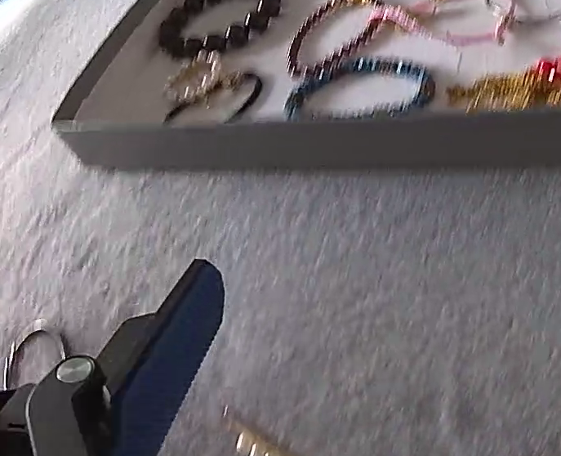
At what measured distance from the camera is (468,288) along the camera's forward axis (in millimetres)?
167

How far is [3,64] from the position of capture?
0.418 m

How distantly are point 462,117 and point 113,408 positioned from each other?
0.469 ft

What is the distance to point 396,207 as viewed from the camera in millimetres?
195

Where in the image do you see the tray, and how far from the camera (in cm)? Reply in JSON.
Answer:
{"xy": [367, 141], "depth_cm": 19.0}

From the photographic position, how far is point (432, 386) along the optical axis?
0.154 metres

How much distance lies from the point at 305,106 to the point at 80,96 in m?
0.136

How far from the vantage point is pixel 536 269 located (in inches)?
6.30

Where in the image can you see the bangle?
(33, 354)

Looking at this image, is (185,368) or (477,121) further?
(477,121)

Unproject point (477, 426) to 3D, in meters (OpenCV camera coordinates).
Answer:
(0.057, 0.065, 0.141)

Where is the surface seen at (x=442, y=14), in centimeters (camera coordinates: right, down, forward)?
(8.6, -11.6, 24.7)

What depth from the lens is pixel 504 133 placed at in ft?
0.541

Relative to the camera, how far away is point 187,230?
229 mm

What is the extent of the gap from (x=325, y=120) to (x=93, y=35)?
297mm

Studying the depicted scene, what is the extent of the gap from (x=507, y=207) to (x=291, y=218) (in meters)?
0.087

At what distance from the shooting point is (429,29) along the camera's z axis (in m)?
0.243

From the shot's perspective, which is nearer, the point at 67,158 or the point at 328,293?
the point at 328,293

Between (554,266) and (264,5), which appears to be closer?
(554,266)
